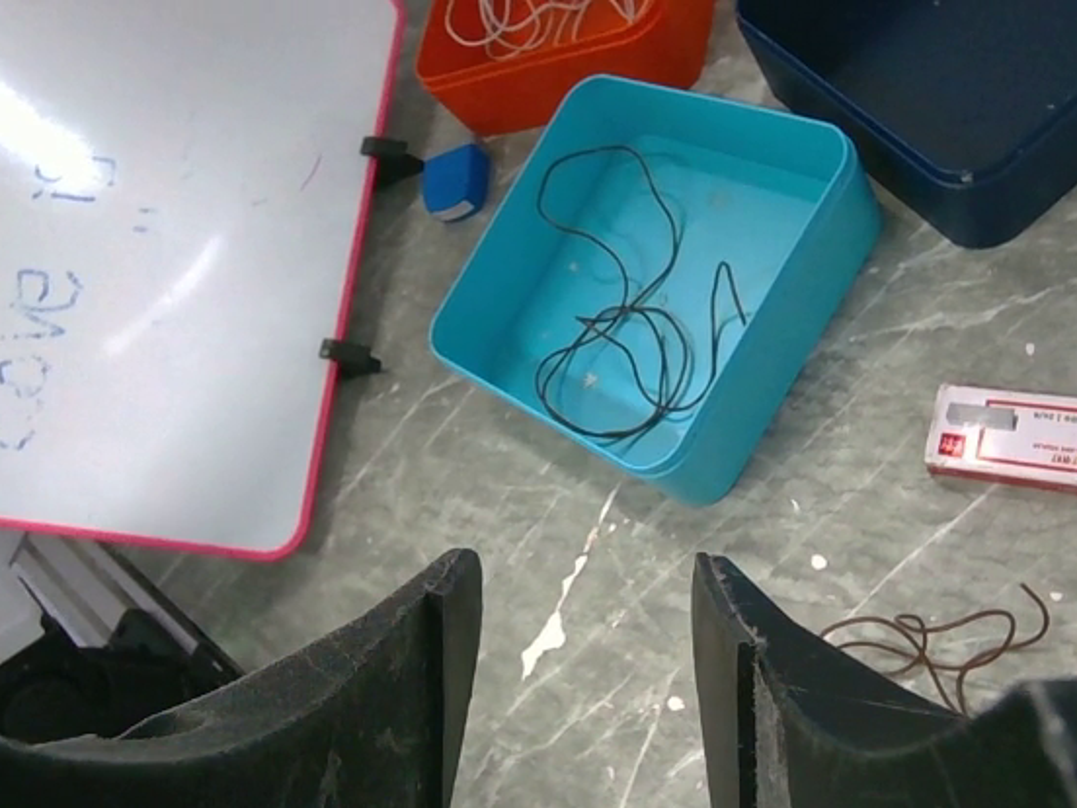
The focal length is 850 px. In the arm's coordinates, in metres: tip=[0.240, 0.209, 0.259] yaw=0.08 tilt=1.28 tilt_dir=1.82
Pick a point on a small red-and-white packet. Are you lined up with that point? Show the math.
Small red-and-white packet: pixel (1013, 438)
Going straight down, the gripper lands at: (892, 696)
Gap right in the image ≈ 0.064 m
Gap up in the image ≈ 0.098 m
Image right, in the arm's axes = (cos(yaw), sin(yaw)) = (cos(0.08), sin(0.08)) = (0.997, 0.080)
Image up, in the arm's axes = (-sin(yaw), cos(yaw)) = (-0.080, 0.997)
Move = gap right × image right + gap up × image up = 0.064 × (0.997, 0.080) + 0.098 × (-0.080, 0.997) = (0.056, 0.103) m
New position = tip + move = (0.240, 0.209) + (0.056, 0.103) = (0.296, 0.312) m
Distance to move = √(0.056² + 0.103²) = 0.117 m
Lined up (within 0.02 m)? 0.117 ≥ 0.02, so no
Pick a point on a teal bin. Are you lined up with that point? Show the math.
Teal bin: pixel (594, 350)
Going straight down, the gripper lands at: (892, 696)
Gap right in the image ≈ -0.143 m
Gap up in the image ≈ 0.197 m
Image right, in the arm's axes = (cos(yaw), sin(yaw)) = (cos(0.08), sin(0.08)) = (0.997, 0.080)
Image up, in the arm's axes = (-sin(yaw), cos(yaw)) = (-0.080, 0.997)
Move = gap right × image right + gap up × image up = -0.143 × (0.997, 0.080) + 0.197 × (-0.080, 0.997) = (-0.158, 0.185) m
New position = tip + move = (0.240, 0.209) + (-0.158, 0.185) = (0.082, 0.394) m
Distance to move = √((-0.158)² + 0.185²) = 0.243 m
Lined up (within 0.02 m)? 0.243 ≥ 0.02, so no
